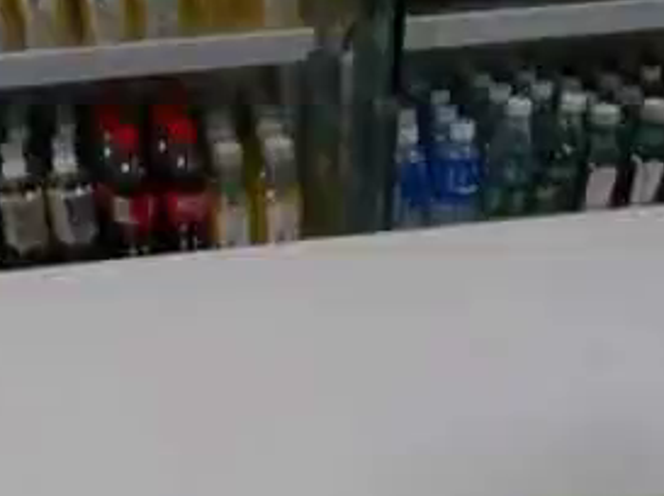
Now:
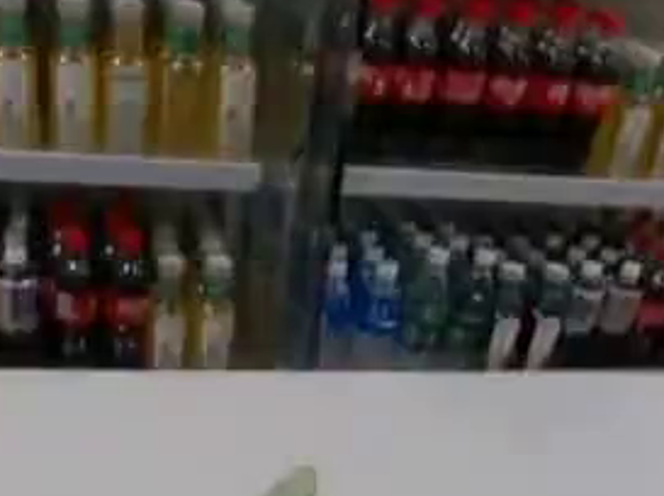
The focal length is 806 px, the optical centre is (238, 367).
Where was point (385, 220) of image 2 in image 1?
[457, 74]
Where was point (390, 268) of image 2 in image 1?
[465, 128]
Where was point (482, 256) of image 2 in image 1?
[569, 101]
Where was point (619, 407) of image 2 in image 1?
out of view
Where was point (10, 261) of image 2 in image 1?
[61, 170]
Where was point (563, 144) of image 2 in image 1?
out of view
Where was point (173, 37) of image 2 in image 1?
out of view
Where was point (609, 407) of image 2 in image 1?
out of view
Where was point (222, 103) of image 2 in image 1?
out of view
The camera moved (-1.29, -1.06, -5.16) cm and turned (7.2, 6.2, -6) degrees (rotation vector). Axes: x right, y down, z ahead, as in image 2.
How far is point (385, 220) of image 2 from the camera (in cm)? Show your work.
In image 1: (457, 74)
Lens distortion: small
Corrected for the turn = (457, 74) rotated by (-7.2, -6.2, 6) degrees = (382, 208)
Parallax in y = 208 - 220 = -12 px
Pixels from centre = 208 - 367 = -159 px
Depth = (focal length * move down - pixels from centre * move ahead) / parallax = (806 * (-1.06) - (-159) * (-5.16)) / (-12) = (-854.36 - 820.44) / (-12) = -1674.8 / (-12) = 139.6 cm
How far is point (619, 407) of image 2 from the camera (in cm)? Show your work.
In image 1: out of view, so can't triangulate
Depth by eye: about 46.8 cm
